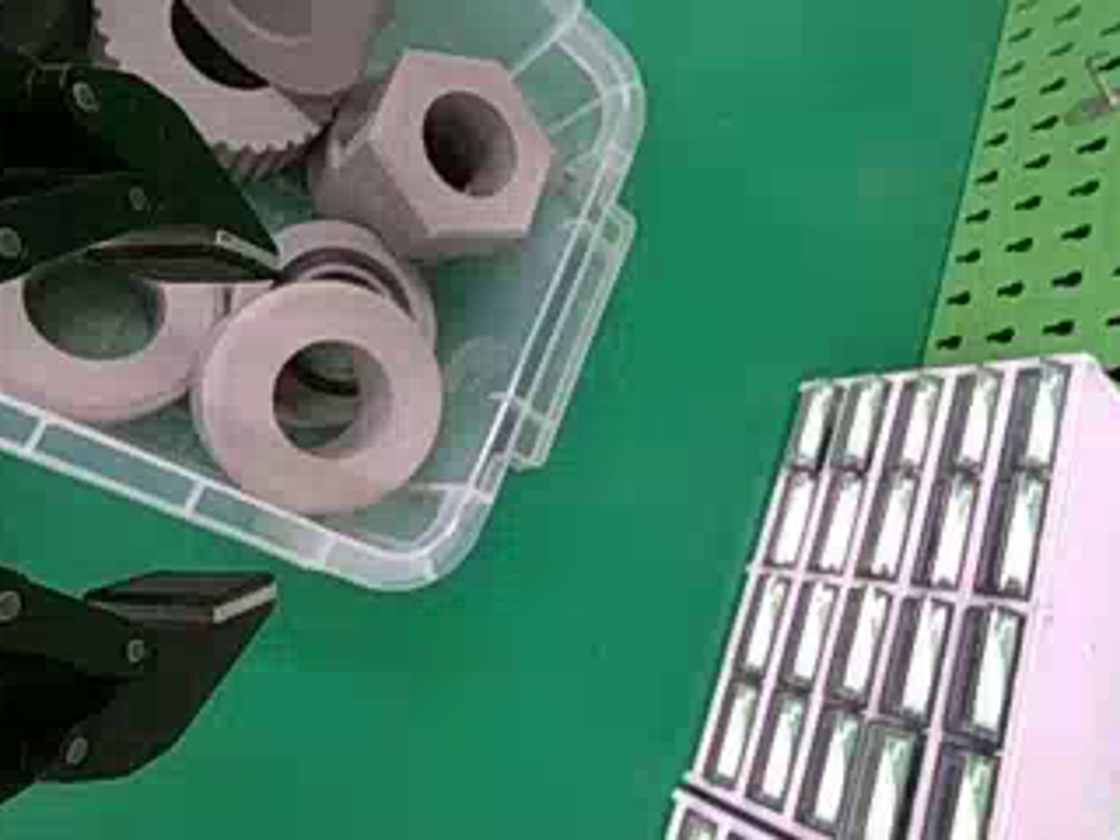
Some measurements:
If the photo were rotated 90 degrees clockwise, would the hexagonal gray nut at (x=453, y=134) appear below or above the gear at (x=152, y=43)?
A) below B) above
A
To keep the gear in the shot while discarding one half, right or left, which half goes?
A) left B) right
B
